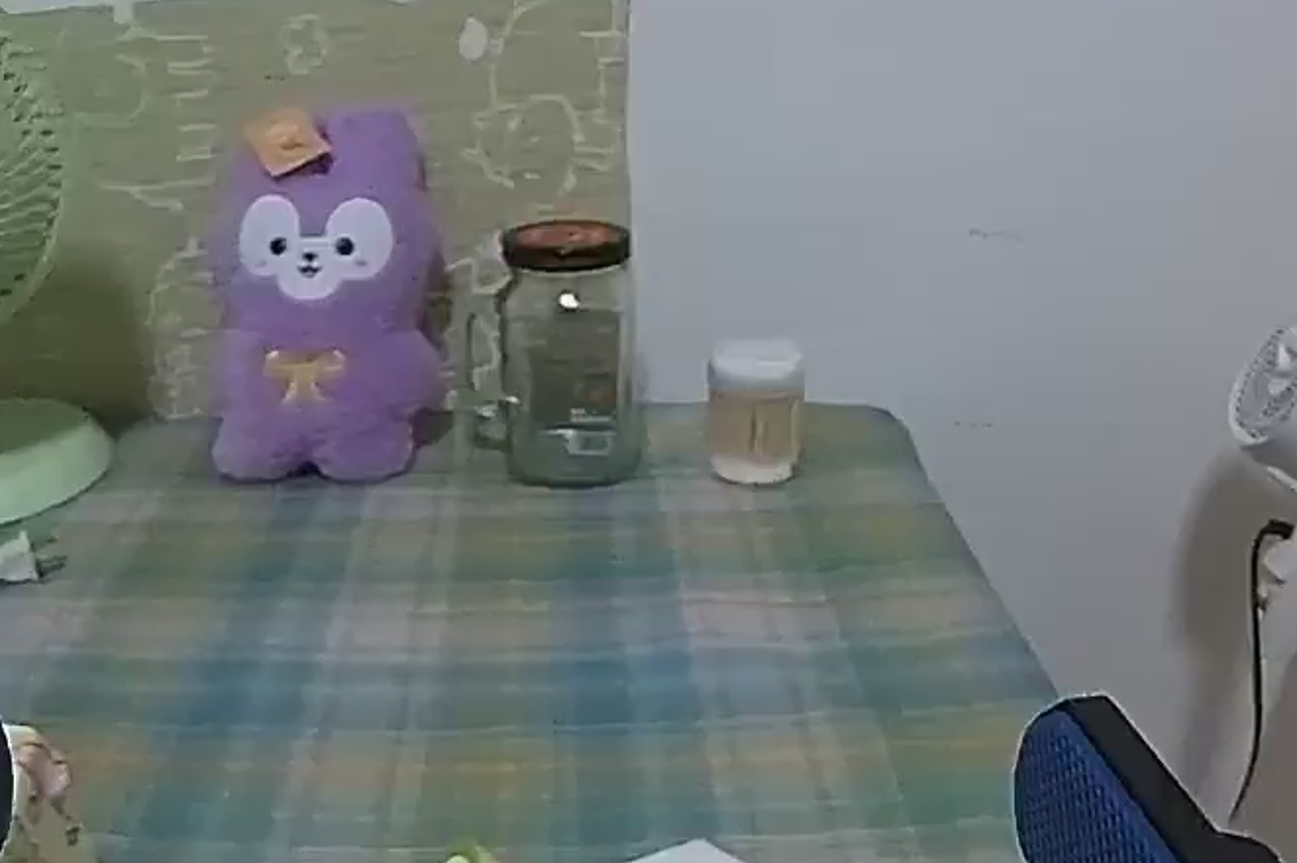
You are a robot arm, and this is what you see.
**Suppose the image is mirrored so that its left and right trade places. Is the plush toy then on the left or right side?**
Right

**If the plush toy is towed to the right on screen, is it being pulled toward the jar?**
Yes

